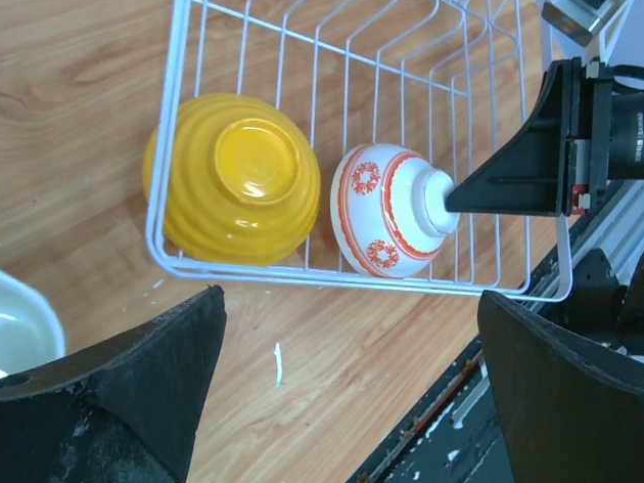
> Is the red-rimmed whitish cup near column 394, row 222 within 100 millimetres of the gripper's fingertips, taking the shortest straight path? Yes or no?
No
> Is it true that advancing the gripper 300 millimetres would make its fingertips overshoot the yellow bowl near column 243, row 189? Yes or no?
Yes
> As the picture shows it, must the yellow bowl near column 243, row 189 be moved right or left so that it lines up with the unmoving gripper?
Right
